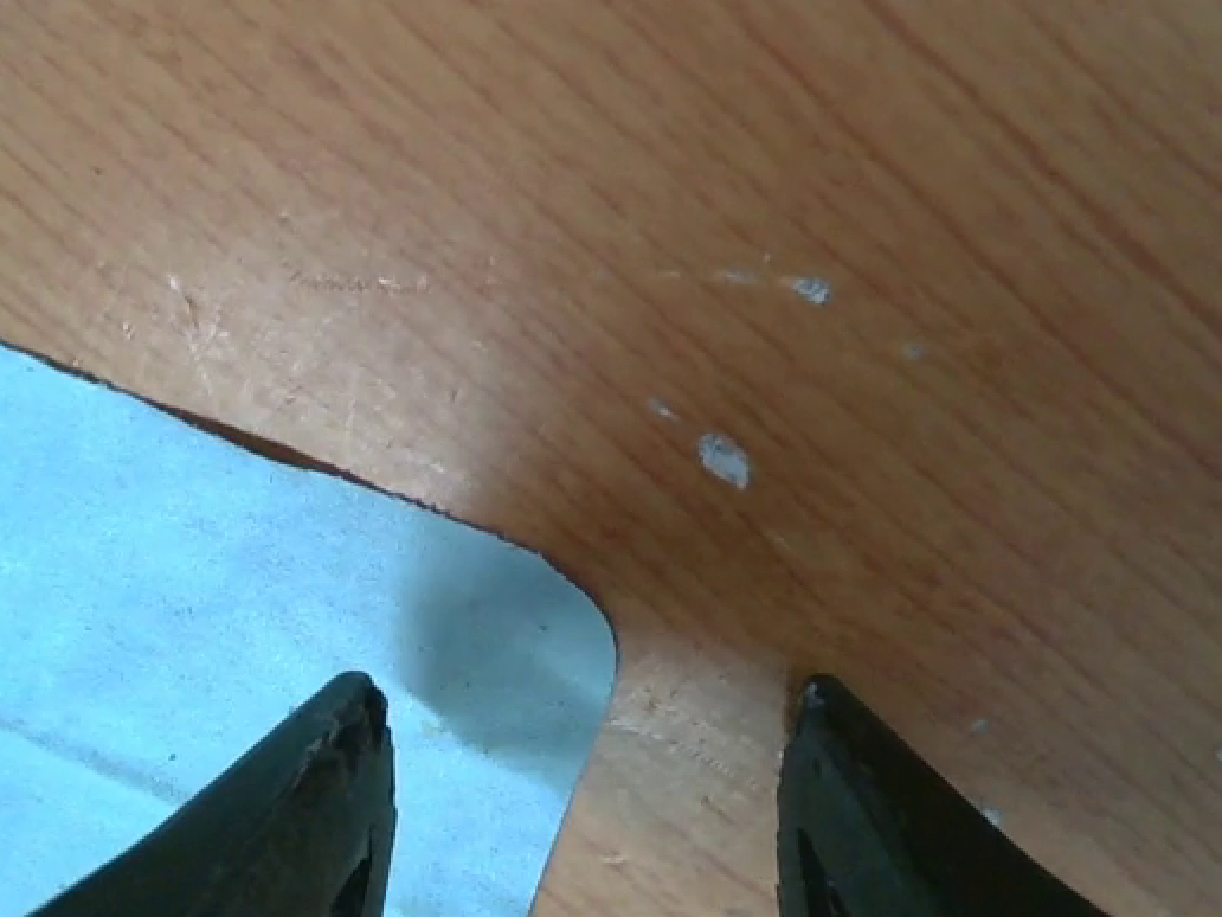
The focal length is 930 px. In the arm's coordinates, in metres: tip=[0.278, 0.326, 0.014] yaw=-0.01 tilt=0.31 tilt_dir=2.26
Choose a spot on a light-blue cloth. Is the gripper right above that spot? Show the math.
Light-blue cloth: at (79, 598)
Going straight down, the gripper lands at: (597, 686)
Gap right in the picture ≈ -0.063 m
Gap up in the picture ≈ 0.004 m
Picture right, in the arm's axes = (cos(yaw), sin(yaw)) = (cos(-0.01), sin(-0.01)) = (1.000, -0.010)
Picture up, in the arm's axes = (-sin(yaw), cos(yaw)) = (0.010, 1.000)
Move = gap right × picture right + gap up × picture up = -0.063 × (1.000, -0.010) + 0.004 × (0.010, 1.000) = (-0.063, 0.005) m
Goal = tip + move = (0.278, 0.326) + (-0.063, 0.005) = (0.215, 0.331) m
Length of the move = √((-0.063)² + 0.005²) = 0.063 m
Lined up (within 0.02 m)? 0.063 ≥ 0.02, so no
